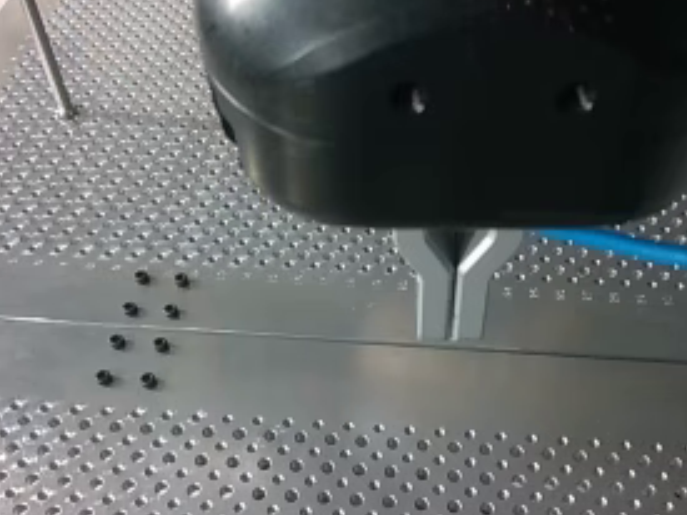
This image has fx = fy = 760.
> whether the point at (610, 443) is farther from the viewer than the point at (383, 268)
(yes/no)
no
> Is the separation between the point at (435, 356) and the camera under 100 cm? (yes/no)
yes
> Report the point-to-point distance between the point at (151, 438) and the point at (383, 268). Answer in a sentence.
It's about 21.0 cm.
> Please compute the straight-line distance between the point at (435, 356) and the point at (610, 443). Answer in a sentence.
They're about 13.0 cm apart.
